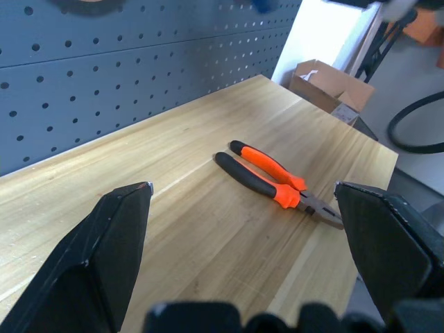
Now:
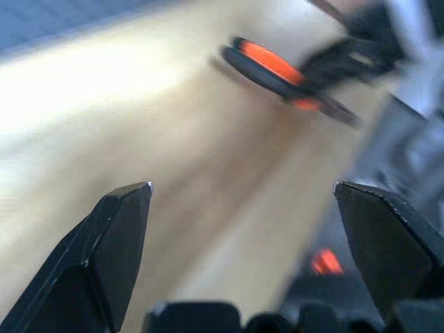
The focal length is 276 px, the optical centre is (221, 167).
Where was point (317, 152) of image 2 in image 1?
[322, 265]
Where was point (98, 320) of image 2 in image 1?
on the gripper
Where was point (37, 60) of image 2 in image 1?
[38, 178]
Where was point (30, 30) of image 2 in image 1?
[36, 150]
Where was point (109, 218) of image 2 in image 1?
on the gripper
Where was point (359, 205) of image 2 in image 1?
on the gripper
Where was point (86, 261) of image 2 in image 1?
on the gripper
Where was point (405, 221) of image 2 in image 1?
on the gripper
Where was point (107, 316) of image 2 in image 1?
on the gripper
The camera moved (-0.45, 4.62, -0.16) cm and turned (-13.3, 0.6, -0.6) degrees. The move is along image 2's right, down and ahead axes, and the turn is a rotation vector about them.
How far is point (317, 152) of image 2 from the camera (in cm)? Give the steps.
Match in image 1: (322, 265)
Lens distortion: small
Corrected for the turn = (322, 265) rotated by (13.3, -0.6, 0.6) degrees = (313, 198)
Shift in y = 198 - 152 = 46 px
Pixels from centre = 198 - 167 = 31 px
Depth = (focal length * move down - pixels from centre * move ahead) / shift = (276 * 4.62 - 31 * (-0.16)) / 46 = (1275.12 - (-4.96)) / 46 = 1280.08 / 46 = 27.8 cm
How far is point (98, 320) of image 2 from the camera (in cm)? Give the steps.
Match in image 1: it moves with the camera, so can't triangulate
Estimated depth ~ 6.6 cm
